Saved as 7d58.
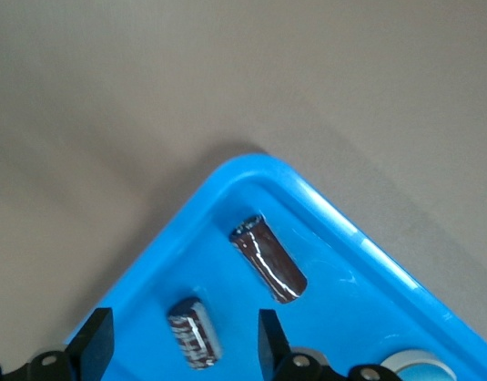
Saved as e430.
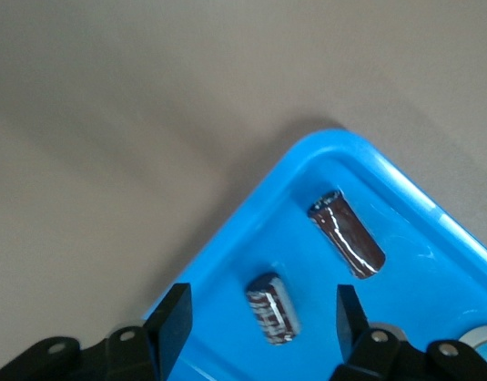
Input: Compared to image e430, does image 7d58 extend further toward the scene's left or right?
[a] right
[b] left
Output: [a] right
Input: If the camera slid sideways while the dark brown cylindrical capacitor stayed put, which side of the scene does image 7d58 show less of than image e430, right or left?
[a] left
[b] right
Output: [a] left
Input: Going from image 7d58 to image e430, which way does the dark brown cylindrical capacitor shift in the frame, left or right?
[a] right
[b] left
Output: [a] right
